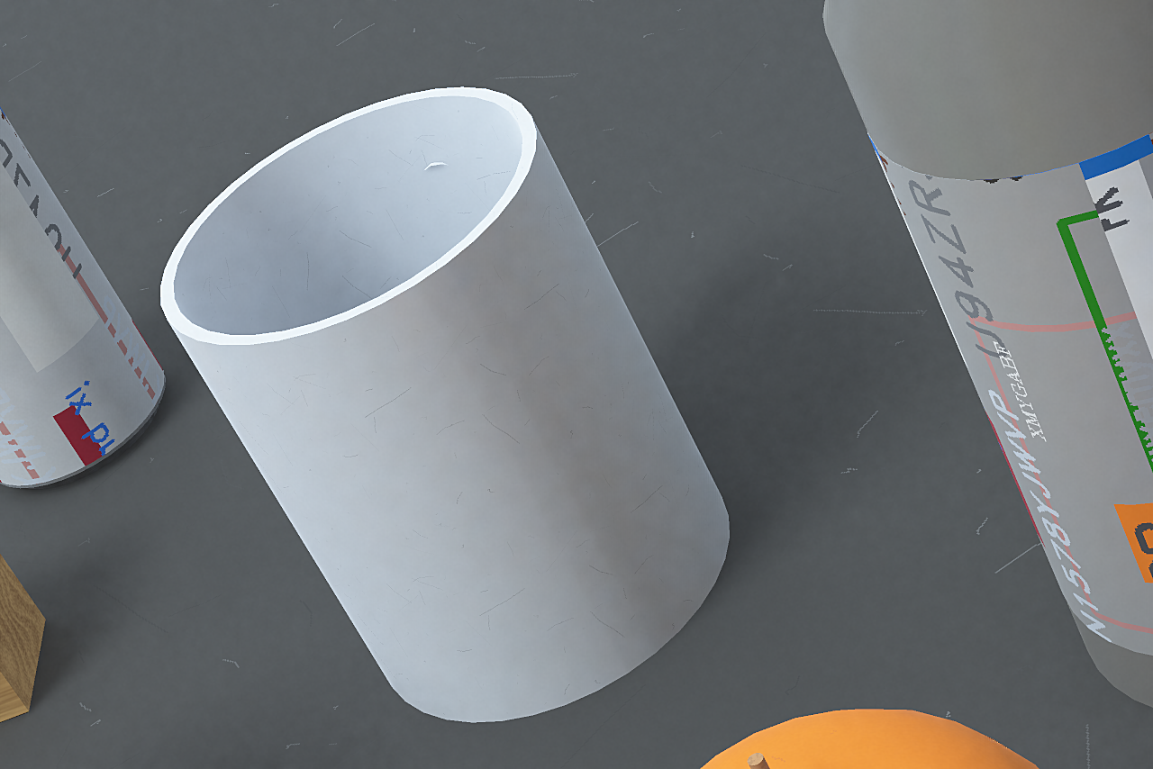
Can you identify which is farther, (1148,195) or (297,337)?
(297,337)

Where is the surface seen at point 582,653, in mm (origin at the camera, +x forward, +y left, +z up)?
(574, -1, -55)

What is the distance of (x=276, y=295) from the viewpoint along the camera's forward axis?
0.600 metres

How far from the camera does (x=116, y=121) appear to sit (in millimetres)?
906

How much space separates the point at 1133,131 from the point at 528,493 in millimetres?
166

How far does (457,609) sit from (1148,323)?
0.566ft

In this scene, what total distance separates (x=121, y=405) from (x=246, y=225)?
0.493 ft

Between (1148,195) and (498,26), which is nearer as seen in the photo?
(1148,195)

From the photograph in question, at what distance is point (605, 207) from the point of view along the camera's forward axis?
0.734 metres

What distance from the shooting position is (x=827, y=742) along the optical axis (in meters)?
0.426

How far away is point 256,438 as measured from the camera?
0.557 m

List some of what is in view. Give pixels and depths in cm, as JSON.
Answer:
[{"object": "mug", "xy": [451, 403], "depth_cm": 53.9}]

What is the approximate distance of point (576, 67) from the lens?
0.804m

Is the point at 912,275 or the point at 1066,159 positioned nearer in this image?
the point at 1066,159

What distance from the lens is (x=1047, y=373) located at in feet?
1.519

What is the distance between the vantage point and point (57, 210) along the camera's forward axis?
0.717 metres

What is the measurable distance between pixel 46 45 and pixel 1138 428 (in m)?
0.601

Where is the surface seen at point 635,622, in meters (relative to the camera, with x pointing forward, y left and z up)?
(0.576, -0.012, -0.049)
